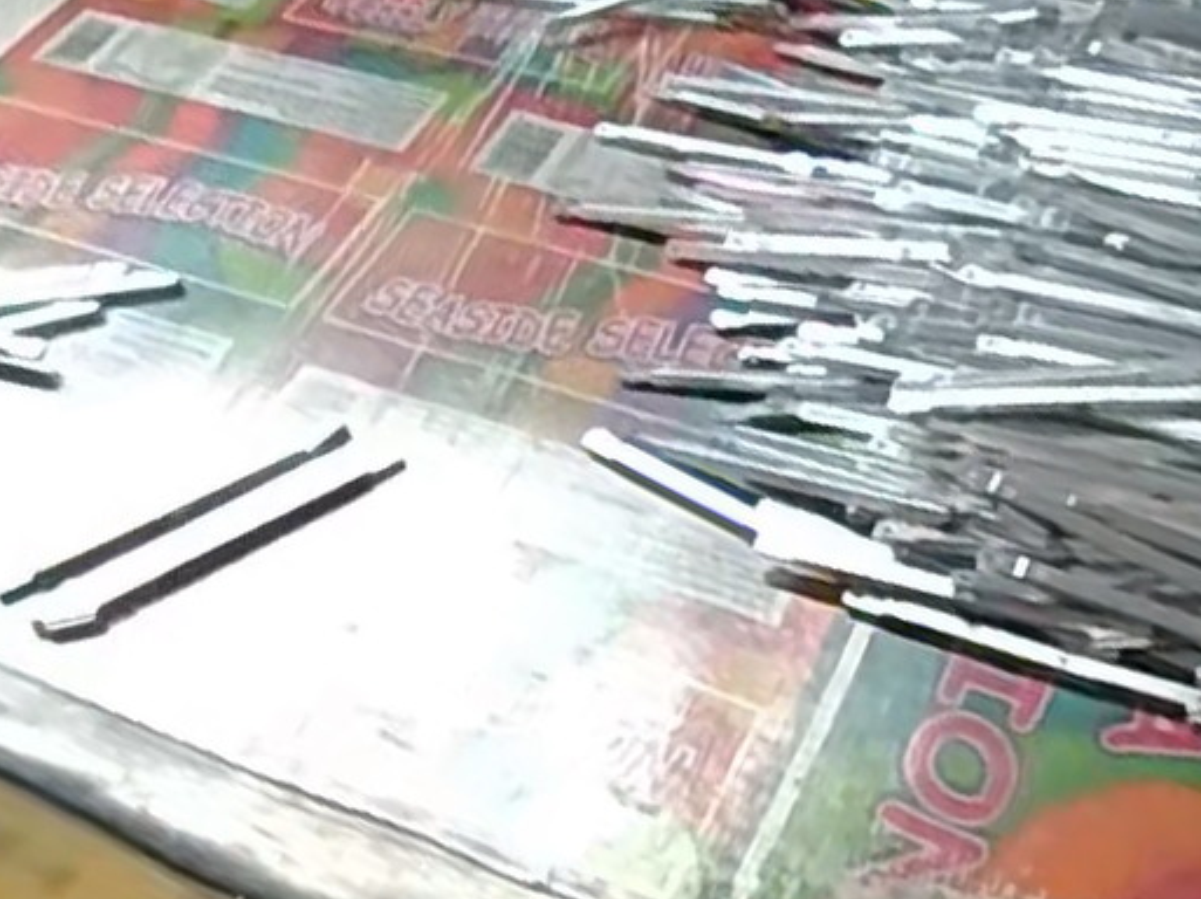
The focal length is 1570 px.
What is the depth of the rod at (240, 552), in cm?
39.3
